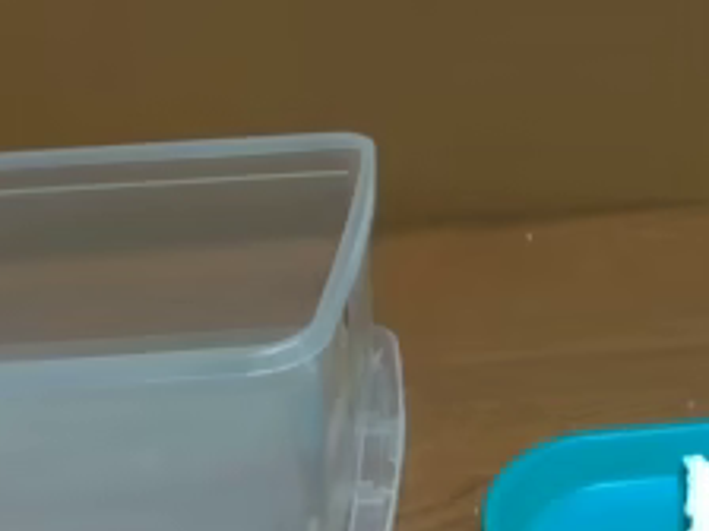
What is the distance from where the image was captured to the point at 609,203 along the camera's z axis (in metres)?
0.61

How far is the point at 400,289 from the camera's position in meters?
0.55

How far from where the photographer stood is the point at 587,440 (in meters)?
0.37

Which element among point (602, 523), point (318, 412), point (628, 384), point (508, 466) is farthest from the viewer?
point (628, 384)

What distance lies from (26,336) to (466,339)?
0.684ft

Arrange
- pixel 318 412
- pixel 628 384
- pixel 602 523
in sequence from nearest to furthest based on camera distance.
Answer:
pixel 318 412 → pixel 602 523 → pixel 628 384

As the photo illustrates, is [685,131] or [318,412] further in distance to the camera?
[685,131]

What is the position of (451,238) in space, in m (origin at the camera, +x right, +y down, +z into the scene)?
(0.058, -0.015, 0.604)

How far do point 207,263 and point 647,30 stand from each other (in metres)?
0.28

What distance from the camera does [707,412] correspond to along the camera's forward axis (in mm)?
410

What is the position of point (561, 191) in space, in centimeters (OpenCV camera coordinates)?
(12.4, -4.4, 61.0)

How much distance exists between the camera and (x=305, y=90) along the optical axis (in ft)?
1.96

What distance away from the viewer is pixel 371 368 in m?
0.44

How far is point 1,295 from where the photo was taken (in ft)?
1.62

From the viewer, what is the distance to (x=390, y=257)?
586mm

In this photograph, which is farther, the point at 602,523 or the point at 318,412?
the point at 602,523

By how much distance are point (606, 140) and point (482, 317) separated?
6.03 inches

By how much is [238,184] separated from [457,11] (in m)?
0.19

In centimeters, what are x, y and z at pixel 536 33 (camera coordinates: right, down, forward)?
(10.1, -12.7, 57.0)

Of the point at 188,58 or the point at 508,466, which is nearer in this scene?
the point at 508,466

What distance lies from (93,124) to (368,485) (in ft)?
1.05

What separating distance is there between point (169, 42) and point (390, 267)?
173 mm

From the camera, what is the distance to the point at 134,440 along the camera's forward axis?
12.19 inches
